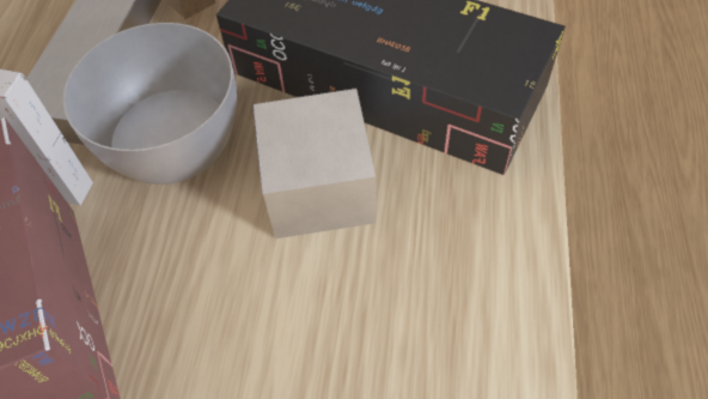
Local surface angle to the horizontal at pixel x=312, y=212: 90°
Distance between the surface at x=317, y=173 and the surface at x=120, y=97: 175 millimeters
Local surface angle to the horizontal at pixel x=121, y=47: 87°
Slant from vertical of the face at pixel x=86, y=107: 11°
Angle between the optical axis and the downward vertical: 32°
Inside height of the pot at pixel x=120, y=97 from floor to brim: 52 millimeters
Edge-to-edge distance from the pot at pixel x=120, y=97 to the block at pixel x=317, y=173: 16 millimeters
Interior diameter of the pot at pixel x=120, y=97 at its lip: 103 millimeters
